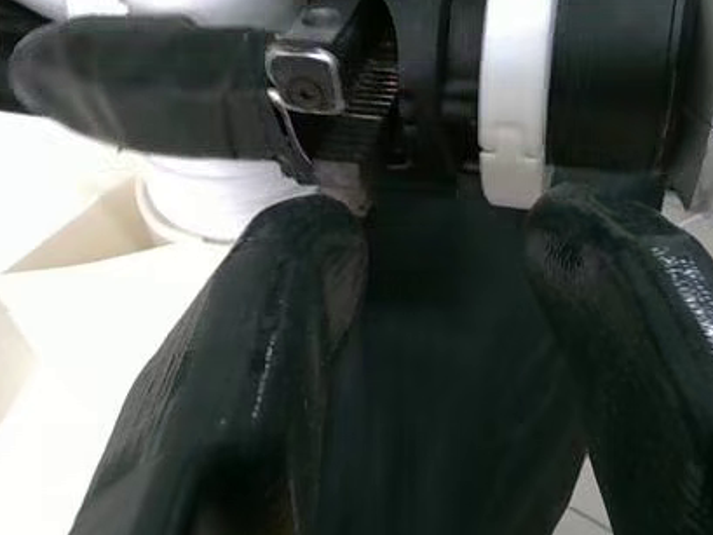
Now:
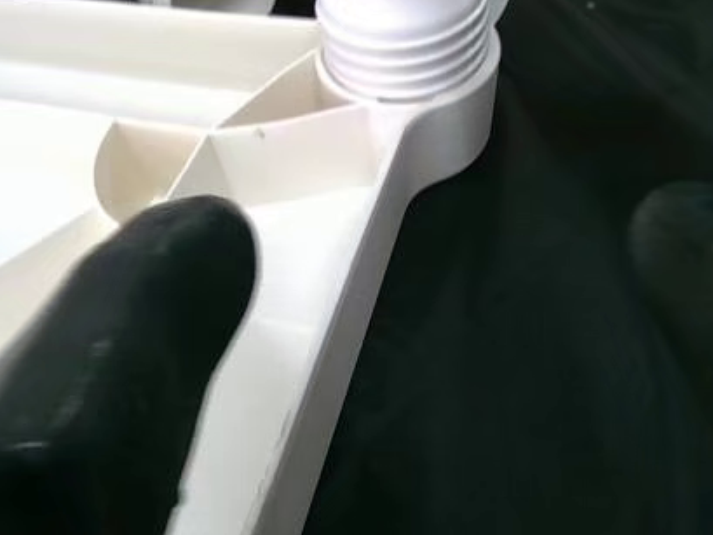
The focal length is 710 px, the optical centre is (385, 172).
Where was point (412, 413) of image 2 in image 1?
hidden
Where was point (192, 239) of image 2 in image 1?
on the gripper
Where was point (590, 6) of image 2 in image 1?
hidden
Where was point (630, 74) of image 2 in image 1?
hidden
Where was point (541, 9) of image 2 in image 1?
hidden
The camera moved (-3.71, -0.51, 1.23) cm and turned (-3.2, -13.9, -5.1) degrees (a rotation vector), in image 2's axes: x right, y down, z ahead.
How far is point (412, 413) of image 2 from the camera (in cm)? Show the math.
Same point in image 1: hidden, so can't triangulate
Estimated depth ≈ 17.9 cm
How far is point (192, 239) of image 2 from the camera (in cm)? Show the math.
Same point in image 1: it moves with the camera, so can't triangulate
Estimated depth ≈ 8.1 cm
